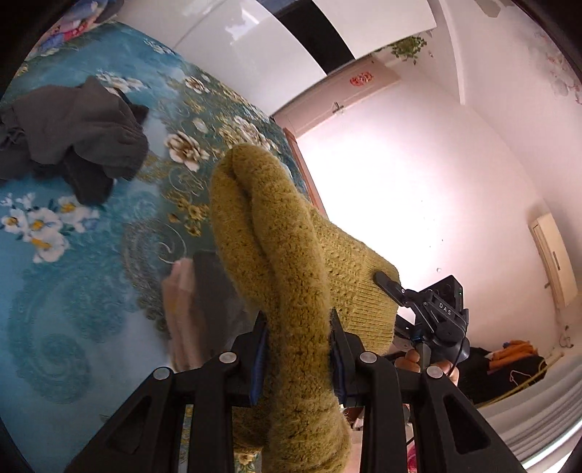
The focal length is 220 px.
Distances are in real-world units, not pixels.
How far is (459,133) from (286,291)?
9.248 ft

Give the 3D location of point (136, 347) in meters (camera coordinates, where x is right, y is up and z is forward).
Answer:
(-0.246, -0.143, 0.267)

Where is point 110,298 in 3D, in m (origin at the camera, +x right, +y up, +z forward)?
(-0.291, -0.067, 0.265)

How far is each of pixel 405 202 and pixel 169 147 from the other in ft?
7.060

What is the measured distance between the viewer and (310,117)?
2797 mm

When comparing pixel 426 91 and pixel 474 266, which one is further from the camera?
pixel 426 91

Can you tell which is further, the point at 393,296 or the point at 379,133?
the point at 379,133

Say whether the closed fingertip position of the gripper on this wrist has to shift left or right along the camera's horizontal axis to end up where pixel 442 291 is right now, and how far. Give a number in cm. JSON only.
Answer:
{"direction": "right", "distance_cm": 23.2}

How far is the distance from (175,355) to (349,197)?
2.411 meters

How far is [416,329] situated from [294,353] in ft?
0.813

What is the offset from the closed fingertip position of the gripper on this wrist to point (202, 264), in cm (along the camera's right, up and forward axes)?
(-14.8, 2.2, 21.3)

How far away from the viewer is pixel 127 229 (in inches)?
13.21

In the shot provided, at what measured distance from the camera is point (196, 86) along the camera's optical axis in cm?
75.6

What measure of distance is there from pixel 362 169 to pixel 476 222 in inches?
54.77

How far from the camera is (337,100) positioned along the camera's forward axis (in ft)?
8.730

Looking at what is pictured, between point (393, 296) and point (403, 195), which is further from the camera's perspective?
point (403, 195)

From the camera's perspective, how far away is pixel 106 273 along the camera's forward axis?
27.3 centimetres

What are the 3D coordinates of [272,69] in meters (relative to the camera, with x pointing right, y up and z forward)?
(-0.152, 1.369, 1.222)

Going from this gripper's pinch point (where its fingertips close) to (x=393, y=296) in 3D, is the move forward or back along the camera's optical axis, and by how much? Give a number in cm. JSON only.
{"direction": "forward", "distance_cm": 9.4}

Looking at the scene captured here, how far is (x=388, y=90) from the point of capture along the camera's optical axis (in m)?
2.263

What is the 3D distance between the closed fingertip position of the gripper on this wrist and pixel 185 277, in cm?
25.5

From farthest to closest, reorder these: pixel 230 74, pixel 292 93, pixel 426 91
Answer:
pixel 426 91 > pixel 292 93 > pixel 230 74

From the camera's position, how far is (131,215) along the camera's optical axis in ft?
1.160

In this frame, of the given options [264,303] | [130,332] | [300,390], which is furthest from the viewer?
[130,332]

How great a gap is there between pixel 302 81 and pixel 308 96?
1780 millimetres

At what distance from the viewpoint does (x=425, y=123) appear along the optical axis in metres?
1.958

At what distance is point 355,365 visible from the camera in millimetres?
73
